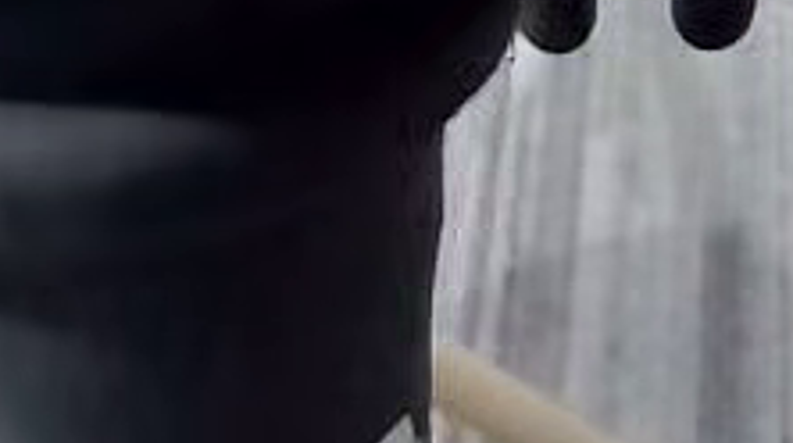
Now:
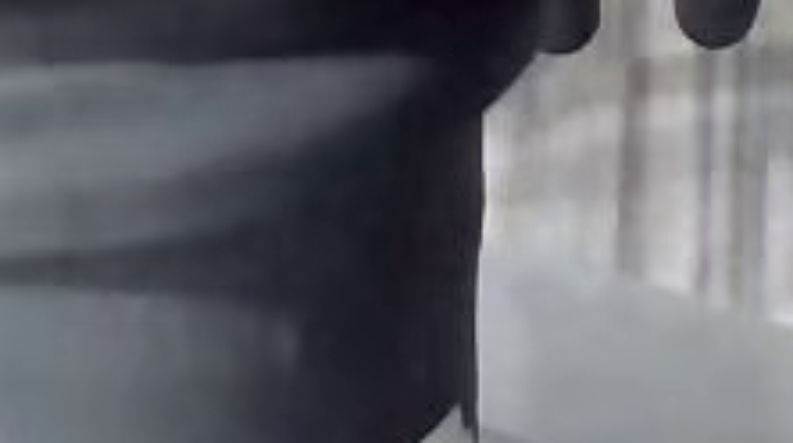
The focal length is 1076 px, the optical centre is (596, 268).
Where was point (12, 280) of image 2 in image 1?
on the gripper
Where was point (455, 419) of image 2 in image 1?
on the gripper
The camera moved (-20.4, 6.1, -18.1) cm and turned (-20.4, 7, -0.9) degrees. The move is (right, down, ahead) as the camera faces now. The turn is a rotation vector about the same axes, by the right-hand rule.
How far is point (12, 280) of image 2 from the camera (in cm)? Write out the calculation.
Match in image 1: it moves with the camera, so can't triangulate
Depth ≈ 4.9 cm
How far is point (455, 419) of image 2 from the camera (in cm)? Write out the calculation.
Match in image 1: it moves with the camera, so can't triangulate
Depth ≈ 6.2 cm
